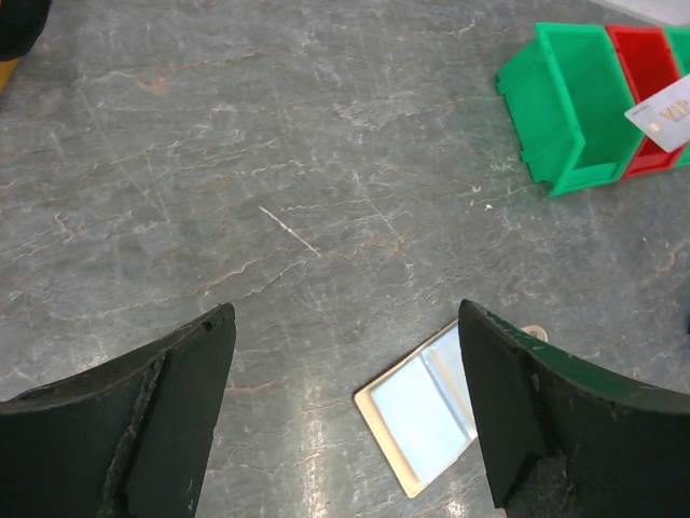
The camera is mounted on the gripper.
Q: How far are the fingers' ends from the white credit card at pixel 662,116? Answer in mm. Roughly is fine. Answer in JSON.
A: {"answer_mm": 410}
Q: teleop check: sideways distance from claw to the green bin at pixel 564,89? Answer in mm. Roughly is fine. Answer in JSON. Use signs: + is right.
A: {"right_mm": 228}
Q: Please estimate how far the green bin at pixel 564,89 lies ahead of the gripper tips along its pointing axis. Answer in mm. Roughly is fine. Answer in JSON.
A: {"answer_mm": 342}
